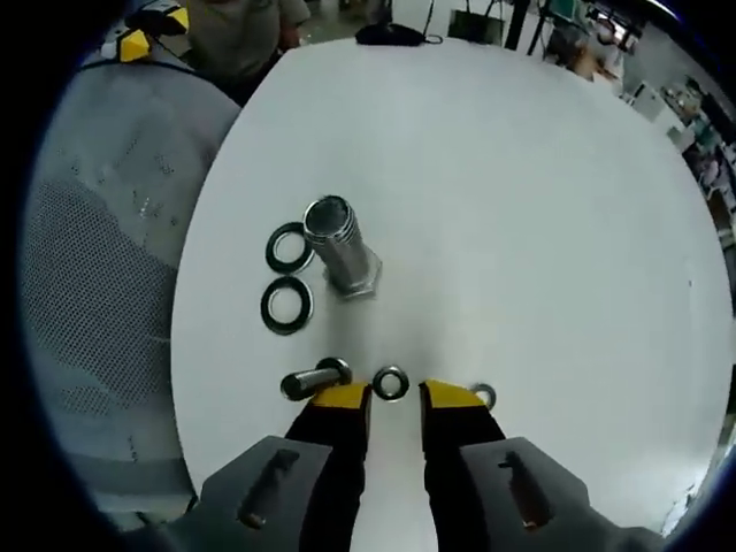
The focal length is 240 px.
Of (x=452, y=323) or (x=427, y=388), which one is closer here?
(x=427, y=388)

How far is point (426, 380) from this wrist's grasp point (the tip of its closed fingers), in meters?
0.013

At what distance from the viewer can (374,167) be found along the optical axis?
0.169 metres

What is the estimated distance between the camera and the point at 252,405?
0.123 m

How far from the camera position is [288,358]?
132 millimetres

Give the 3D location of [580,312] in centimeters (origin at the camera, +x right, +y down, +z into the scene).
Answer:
(14.0, 2.6, 13.0)

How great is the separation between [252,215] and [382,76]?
0.724 feet

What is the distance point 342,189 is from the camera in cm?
16.5

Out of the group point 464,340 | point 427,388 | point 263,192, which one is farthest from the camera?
point 263,192

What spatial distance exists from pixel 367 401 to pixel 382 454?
0.175 feet

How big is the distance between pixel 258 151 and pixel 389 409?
237 mm

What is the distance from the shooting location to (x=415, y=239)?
0.493 feet

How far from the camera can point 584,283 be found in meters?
0.135

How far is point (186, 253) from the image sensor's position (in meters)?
0.159

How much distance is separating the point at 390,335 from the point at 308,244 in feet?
0.251

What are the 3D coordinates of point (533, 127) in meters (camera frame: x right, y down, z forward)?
(0.158, -0.157, 0.185)

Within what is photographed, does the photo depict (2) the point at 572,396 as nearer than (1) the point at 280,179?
Yes

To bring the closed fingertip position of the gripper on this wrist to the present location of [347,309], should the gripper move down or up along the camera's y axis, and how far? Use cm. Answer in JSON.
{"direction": "up", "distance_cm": 3.6}

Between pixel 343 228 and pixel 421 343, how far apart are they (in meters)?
0.083

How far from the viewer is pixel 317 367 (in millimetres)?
129

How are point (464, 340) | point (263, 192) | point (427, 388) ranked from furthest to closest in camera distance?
point (263, 192) → point (464, 340) → point (427, 388)

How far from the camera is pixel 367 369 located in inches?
5.06

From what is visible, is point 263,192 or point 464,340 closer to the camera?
point 464,340

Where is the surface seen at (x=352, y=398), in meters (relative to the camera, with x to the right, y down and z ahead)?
(-0.013, 0.051, 0.091)

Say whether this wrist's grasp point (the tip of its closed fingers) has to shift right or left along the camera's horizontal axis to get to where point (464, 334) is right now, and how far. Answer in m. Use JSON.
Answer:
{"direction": "right", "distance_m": 0.035}

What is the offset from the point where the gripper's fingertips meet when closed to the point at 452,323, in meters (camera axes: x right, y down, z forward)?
(0.028, -0.028, 0.006)
